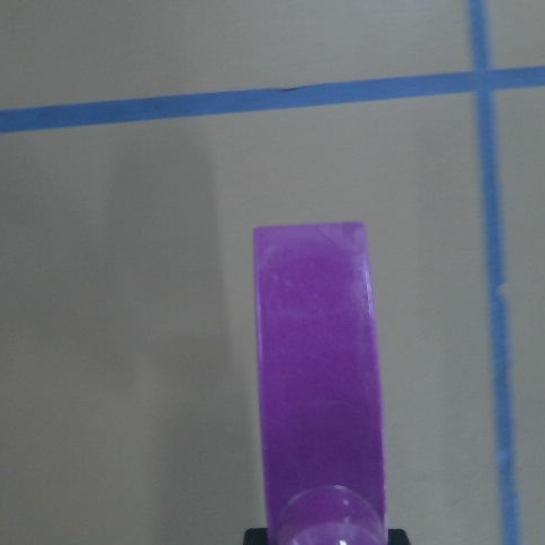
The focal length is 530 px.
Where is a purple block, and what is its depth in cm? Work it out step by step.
Position in the image: (304, 504)
Edges: (261, 388), (380, 383)
Apparent span = sqrt((380 - 261)**2 + (388 - 383)**2) = 119 px
True span ~ 3.4 cm
Depth = focal length * true span / apparent span = 530 * 3.4 / 119 = 15.1 cm
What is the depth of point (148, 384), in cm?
24.5
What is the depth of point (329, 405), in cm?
14.9
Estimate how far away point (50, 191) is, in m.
0.237
